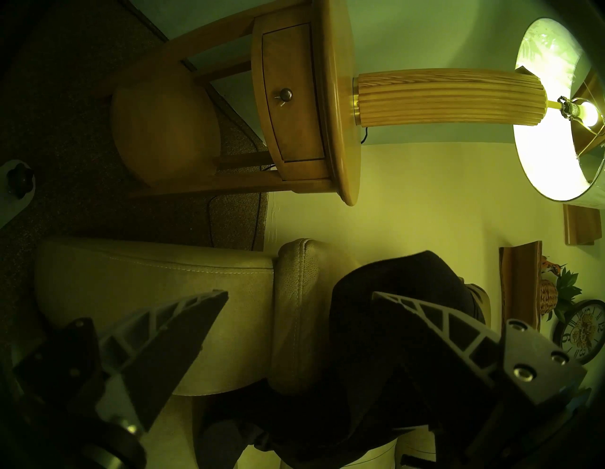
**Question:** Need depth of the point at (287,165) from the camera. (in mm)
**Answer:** 408 mm

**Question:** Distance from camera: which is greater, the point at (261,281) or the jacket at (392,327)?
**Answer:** The point at (261,281)

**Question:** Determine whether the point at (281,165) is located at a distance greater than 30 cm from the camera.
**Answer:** Yes

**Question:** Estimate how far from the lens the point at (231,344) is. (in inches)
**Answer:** 8.2 in

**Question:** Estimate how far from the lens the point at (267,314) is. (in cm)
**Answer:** 24.0 cm

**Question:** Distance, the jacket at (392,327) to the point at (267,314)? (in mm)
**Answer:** 167 mm

